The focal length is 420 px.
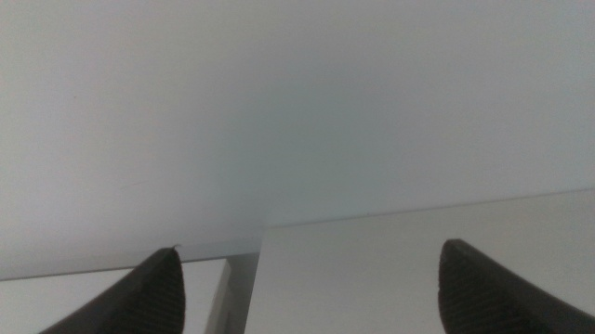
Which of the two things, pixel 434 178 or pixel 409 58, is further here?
pixel 434 178

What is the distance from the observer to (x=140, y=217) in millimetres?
696

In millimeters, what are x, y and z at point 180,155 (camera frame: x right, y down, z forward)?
(-172, -17, 625)

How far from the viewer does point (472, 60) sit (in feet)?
1.724

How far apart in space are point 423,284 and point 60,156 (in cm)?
55.3

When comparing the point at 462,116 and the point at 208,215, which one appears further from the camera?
the point at 208,215

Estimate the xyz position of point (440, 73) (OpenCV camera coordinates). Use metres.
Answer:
(0.182, -0.119, 0.537)

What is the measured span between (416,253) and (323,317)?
0.515 feet

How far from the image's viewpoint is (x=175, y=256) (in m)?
0.113

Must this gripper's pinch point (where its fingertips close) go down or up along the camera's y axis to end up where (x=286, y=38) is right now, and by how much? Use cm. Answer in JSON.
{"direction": "up", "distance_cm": 19.3}

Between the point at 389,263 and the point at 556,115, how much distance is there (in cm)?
29.1

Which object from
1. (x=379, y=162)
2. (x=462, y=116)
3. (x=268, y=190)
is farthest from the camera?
(x=268, y=190)

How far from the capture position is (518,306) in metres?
0.082

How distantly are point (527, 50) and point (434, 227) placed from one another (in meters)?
0.261

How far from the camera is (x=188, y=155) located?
624 millimetres

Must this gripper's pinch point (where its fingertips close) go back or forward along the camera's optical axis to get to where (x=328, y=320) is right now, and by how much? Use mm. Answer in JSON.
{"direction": "forward", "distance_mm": 406}

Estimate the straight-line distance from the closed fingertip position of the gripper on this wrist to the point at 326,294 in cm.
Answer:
46.0

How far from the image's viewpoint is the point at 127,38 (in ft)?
1.777

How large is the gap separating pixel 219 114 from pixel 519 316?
1.763 feet

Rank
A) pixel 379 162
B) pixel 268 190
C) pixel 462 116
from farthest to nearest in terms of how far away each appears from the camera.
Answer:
pixel 268 190 → pixel 379 162 → pixel 462 116

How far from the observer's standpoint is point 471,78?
53.6 centimetres

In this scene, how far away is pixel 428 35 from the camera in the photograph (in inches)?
20.31

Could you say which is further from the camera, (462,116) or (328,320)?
(462,116)

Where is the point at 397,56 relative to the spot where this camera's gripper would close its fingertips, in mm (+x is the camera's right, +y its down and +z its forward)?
(122, -171, 411)

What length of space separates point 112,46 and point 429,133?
436mm

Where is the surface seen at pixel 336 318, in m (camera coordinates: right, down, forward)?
(0.048, 0.188, 0.524)

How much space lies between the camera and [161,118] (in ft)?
1.954
